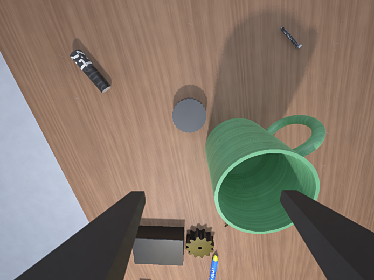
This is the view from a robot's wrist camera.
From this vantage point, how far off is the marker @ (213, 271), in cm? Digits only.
32.0

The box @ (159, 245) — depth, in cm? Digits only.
27.7

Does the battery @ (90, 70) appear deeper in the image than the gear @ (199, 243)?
no

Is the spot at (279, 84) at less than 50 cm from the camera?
yes

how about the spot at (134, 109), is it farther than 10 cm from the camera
yes

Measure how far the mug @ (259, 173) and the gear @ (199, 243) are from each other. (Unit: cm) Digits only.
15.9

